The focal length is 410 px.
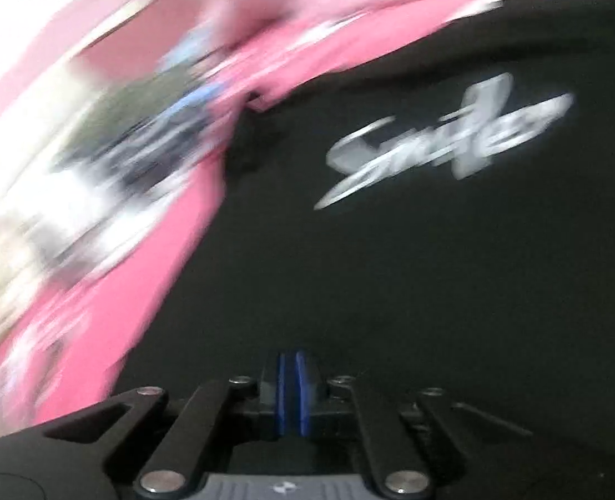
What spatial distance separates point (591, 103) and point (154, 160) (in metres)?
0.522

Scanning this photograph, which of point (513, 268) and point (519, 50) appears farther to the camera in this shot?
point (519, 50)

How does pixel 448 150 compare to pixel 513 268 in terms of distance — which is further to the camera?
pixel 448 150

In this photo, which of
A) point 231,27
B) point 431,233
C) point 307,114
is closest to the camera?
point 431,233

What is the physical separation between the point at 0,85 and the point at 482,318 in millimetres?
1448

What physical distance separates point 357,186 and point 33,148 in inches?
46.48

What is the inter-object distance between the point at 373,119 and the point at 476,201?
0.491 ft

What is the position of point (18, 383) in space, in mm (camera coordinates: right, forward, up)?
(-456, 516, -210)

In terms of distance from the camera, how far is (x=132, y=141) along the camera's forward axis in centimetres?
62.8

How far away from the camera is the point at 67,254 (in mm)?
510

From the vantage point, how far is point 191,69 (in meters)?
1.111

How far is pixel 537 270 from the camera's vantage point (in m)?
0.149

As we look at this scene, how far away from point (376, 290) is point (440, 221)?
0.157 ft

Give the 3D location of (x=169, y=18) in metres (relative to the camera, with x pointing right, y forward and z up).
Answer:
(-0.502, 1.323, 0.871)

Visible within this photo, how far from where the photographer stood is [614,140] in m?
0.153

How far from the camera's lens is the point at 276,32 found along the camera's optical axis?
86.0cm

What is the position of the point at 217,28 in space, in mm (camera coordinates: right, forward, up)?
(-237, 1009, 611)

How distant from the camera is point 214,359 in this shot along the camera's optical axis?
0.250m

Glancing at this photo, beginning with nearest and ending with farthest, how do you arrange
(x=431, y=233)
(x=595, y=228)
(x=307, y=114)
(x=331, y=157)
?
(x=595, y=228) → (x=431, y=233) → (x=331, y=157) → (x=307, y=114)

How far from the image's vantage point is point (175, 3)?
1.357 metres

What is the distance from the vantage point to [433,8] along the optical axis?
38.9 cm

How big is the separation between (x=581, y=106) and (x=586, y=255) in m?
0.097

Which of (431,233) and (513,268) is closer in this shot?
(513,268)
